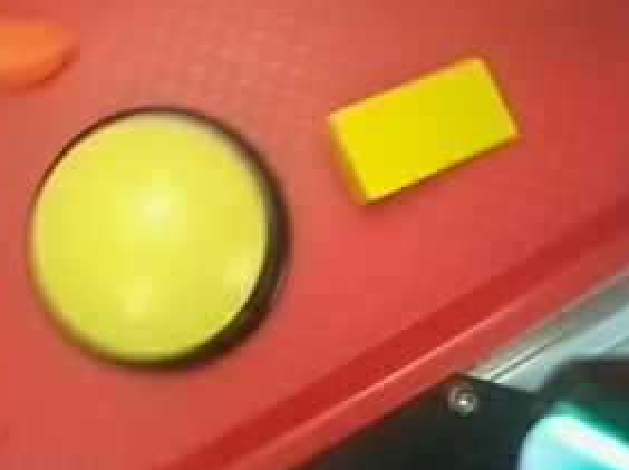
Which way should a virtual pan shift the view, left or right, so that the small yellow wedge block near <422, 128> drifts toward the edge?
Left
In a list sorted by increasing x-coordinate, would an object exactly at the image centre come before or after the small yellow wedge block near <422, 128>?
Before
